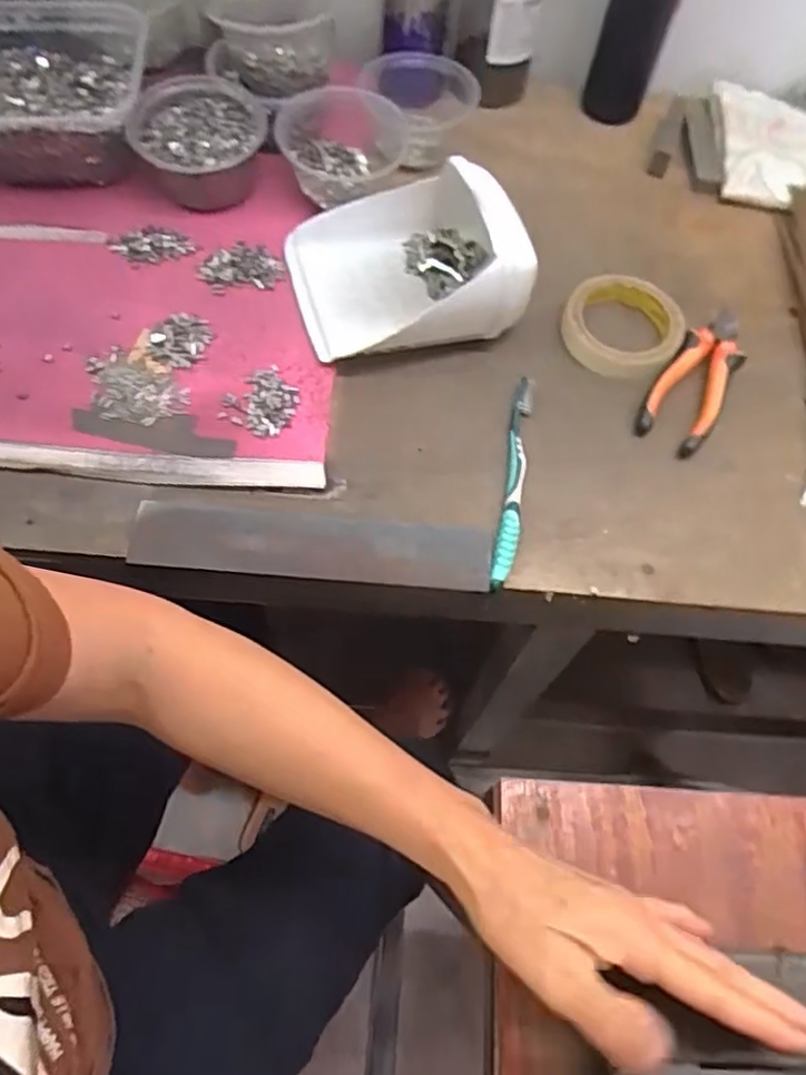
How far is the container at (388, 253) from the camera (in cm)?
57.0
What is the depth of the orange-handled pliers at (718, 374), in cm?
57.9
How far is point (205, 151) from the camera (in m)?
0.614
